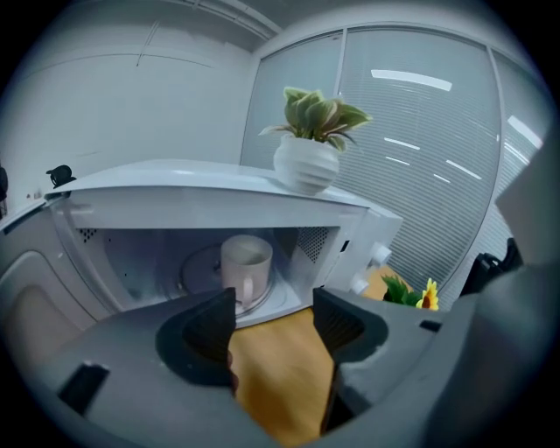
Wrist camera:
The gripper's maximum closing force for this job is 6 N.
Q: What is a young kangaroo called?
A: A joey
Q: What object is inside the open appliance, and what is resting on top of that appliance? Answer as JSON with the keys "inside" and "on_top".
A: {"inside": "mug", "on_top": "potted plant"}
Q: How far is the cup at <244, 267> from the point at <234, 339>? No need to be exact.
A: About 15 cm, straight-line.
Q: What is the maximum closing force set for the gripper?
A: 6 N
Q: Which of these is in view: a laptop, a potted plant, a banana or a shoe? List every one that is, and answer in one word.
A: Plant
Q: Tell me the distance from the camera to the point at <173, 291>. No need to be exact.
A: It's 19 cm away.
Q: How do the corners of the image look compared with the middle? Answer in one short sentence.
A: The corners are black, while the middle is lit and visible.
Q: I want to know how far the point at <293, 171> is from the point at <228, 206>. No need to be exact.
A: Around 6 cm.
